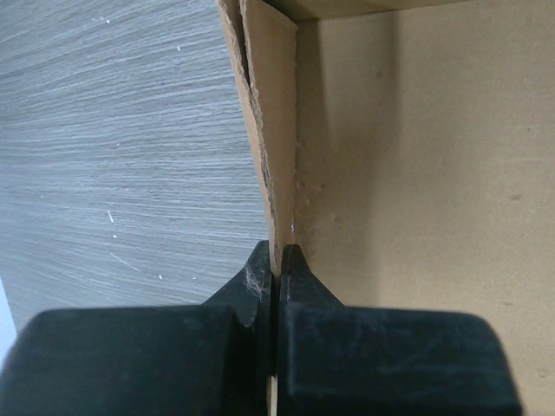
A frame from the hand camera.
Of the spot at (41, 198) and the spot at (469, 172), which has the smaller depth? spot at (469, 172)
Is the spot at (318, 118) or the spot at (206, 148) the nearer one? spot at (318, 118)
Say whether the paper box located at (417, 172) sits closer to the lens than the spot at (248, 76) does. no
What is the depth value of the spot at (532, 289) (inches)? No need to be exact. Leave out the unit. 6
Give me the range from the camera to the spot at (206, 289). (Unit: inches) No need to be exact. Leave out the unit. 10
I'd like to know the distance between the spot at (206, 148) and the paper box located at (417, 172). (Unit: inches) No need to be exact. Leave out the unit. 5
